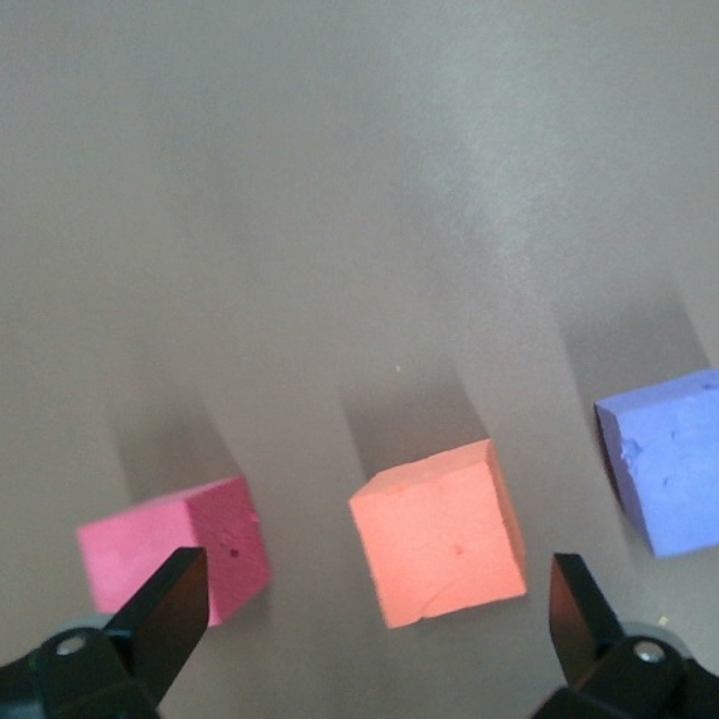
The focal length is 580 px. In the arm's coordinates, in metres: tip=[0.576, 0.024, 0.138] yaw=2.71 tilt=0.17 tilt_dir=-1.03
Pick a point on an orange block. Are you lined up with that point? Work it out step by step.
Orange block: pixel (439, 532)
Where the gripper would land: (422, 511)
Offset right in the picture ≈ 0.008 m
Offset up in the picture ≈ -0.010 m
Picture right, in the arm's axes = (cos(yaw), sin(yaw)) = (cos(2.71), sin(2.71)) = (-0.908, 0.418)
Picture up, in the arm's axes = (-sin(yaw), cos(yaw)) = (-0.418, -0.908)
Move = offset right * picture right + offset up * picture up = 0.008 * (-0.908, 0.418) + (-0.010) * (-0.418, -0.908) = (-0.003, 0.012) m
New position = tip + move = (0.576, 0.024) + (-0.003, 0.012) = (0.573, 0.036) m
Length of the move = sqrt((-0.003)^2 + 0.012^2) = 0.012 m
Lined up (within 0.02 m)? 0.012 < 0.02, so yes
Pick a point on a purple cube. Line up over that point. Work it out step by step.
Purple cube: pixel (701, 460)
Where the gripper would land: (422, 511)
Offset right in the picture ≈ 0.114 m
Offset up in the picture ≈ 0.023 m
Picture right, in the arm's axes = (cos(yaw), sin(yaw)) = (cos(2.71), sin(2.71)) = (-0.908, 0.418)
Picture up, in the arm's axes = (-sin(yaw), cos(yaw)) = (-0.418, -0.908)
Move = offset right * picture right + offset up * picture up = 0.114 * (-0.908, 0.418) + 0.023 * (-0.418, -0.908) = (-0.113, 0.027) m
New position = tip + move = (0.576, 0.024) + (-0.113, 0.027) = (0.463, 0.051) m
Length of the move = sqrt((-0.113)^2 + 0.027^2) = 0.116 m
Lined up to begin with (within 0.02 m)? 0.116 >= 0.02, so no
